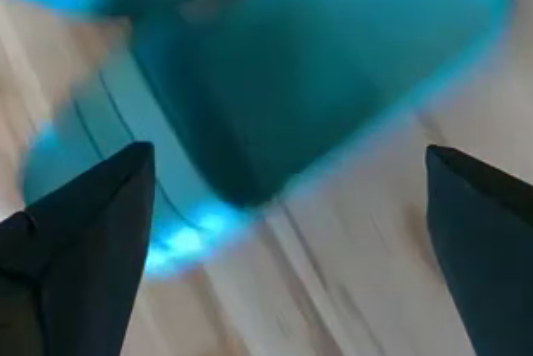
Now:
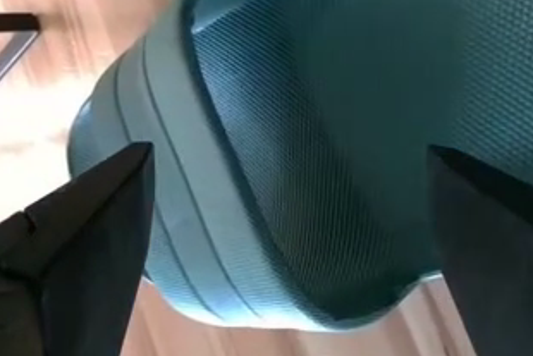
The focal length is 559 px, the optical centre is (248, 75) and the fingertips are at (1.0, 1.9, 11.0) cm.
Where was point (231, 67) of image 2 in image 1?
[167, 85]
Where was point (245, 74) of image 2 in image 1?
[174, 88]
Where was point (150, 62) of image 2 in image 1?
[112, 87]
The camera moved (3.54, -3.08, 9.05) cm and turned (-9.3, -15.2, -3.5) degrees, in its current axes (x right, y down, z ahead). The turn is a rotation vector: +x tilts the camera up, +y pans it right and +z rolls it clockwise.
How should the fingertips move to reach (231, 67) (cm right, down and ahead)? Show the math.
Same point in image 1: (167, 85)
Lens distortion: small
Corrected for the turn = (167, 85) rotated by (9.3, 15.2, 3.5) degrees = (319, -7)
Shift in x = 319 − 231 = 88 px
Pixels from centre = 319 − 248 = 71 px
Depth = (focal length × move right − pixels from centre × move ahead) ÷ shift = (559 × 3.54 − 71 × 9.05) ÷ 88 = (1978.86 − 642.55) ÷ 88 = 1336.31 ÷ 88 = 15.2 cm
Right of the camera = (x − centre x) × depth ÷ focal length = (231 − 248) × 15.2 ÷ 559 = -0.5 cm
Down from the camera = (y − centre y) × depth ÷ focal length = (67 − 75) × 15.2 ÷ 559 = -0.2 cm
Offset = (right, down, depth) − fingertips = (-0.5, -0.2, 15.2) − (1.0, 1.9, 11.0) = (-1.5, -2.1, 4.2) cm
Would closing now pinch that exact spot? no
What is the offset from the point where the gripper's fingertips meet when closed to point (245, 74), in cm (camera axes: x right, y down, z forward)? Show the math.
Same point in image 1: (174, 88)
Lens distortion: small
Corrected for the turn = (174, 88) rotated by (9.3, 15.2, 3.5) degrees = (326, -4)
Shift in x = 326 − 245 = 81 px
Pixels from centre = 326 − 248 = 78 px
Depth = (focal length × move right − pixels from centre × move ahead) ÷ shift = (559 × 3.54 − 78 × 9.05) ÷ 81 = (1978.86 − 705.9) ÷ 81 = 1272.96 ÷ 81 = 15.7 cm
Right of the camera = (x − centre x) × depth ÷ focal length = (245 − 248) × 15.7 ÷ 559 = -0.1 cm
Down from the camera = (y − centre y) × depth ÷ focal length = (74 − 75) × 15.7 ÷ 559 = 0.0 cm
Offset = (right, down, depth) − fingertips = (-0.1, 0.0, 15.7) − (1.0, 1.9, 11.0) = (-1.1, -1.9, 4.7) cm
Would closing now pinch that exact spot? no
